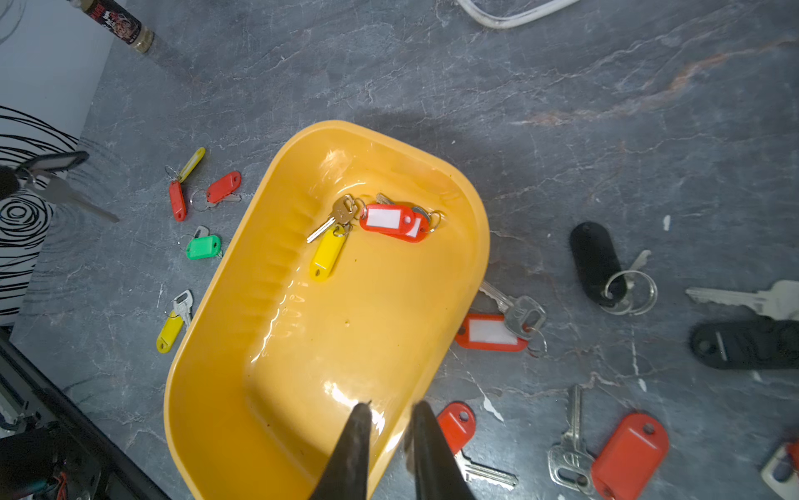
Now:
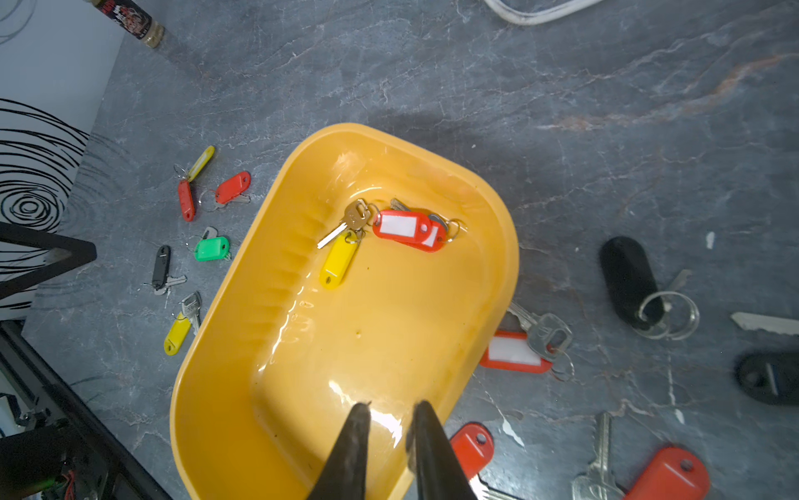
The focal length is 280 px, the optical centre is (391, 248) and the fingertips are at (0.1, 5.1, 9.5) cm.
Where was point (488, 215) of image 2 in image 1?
[465, 206]
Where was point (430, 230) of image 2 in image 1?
[414, 222]
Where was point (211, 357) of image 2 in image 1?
[202, 352]
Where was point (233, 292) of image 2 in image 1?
[223, 287]
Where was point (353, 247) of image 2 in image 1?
[341, 240]
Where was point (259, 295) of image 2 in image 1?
[249, 289]
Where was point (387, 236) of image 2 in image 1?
[373, 229]
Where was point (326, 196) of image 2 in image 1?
[314, 192]
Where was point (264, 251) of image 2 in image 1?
[253, 247]
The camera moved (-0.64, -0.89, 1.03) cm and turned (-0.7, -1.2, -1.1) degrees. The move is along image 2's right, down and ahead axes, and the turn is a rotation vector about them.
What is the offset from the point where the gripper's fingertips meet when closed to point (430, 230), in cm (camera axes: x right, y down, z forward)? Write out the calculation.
Same point in image 1: (414, 222)
Lens distortion: small
Corrected for the turn = (414, 222) rotated by (0.7, 1.2, 1.1) degrees = (420, 219)
Parallax in y = 219 - 230 = -11 px
Pixels from centre = 219 - 248 = -29 px
Depth = (focal length * move down - pixels from centre * move ahead) / parallax = (280 * (-0.89) - (-29) * 1.03) / (-11) = (-249.2 - (-29.87)) / (-11) = -219.33 / (-11) = 19.9 cm
Right of the camera = (x - centre x) * depth / focal length = (430 - 391) * 19.9 / 280 = 2.8 cm
Down from the camera = (y - centre y) * depth / focal length = (230 - 248) * 19.9 / 280 = -1.3 cm
Offset = (right, down, depth) - fingertips = (2.8, -1.3, 19.9) - (0.1, 5.1, 9.5) = (2.7, -6.4, 10.4) cm
Between the fingers? no
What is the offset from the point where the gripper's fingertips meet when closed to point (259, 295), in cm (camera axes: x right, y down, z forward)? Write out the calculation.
Same point in image 1: (249, 289)
Lens distortion: small
Corrected for the turn = (249, 289) rotated by (0.7, 1.2, 1.1) degrees = (256, 282)
Parallax in y = 282 - 295 = -13 px
Pixels from centre = 282 - 248 = 34 px
Depth = (focal length * move down - pixels from centre * move ahead) / parallax = (280 * (-0.89) - 34 * 1.03) / (-13) = (-249.2 - 35.02) / (-13) = -284.22 / (-13) = 21.9 cm
Right of the camera ≈ -10.2 cm
Down from the camera ≈ 3.4 cm
Offset = (right, down, depth) - fingertips = (-10.2, 3.4, 21.9) - (0.1, 5.1, 9.5) = (-10.3, -1.7, 12.4) cm
Between the fingers? no
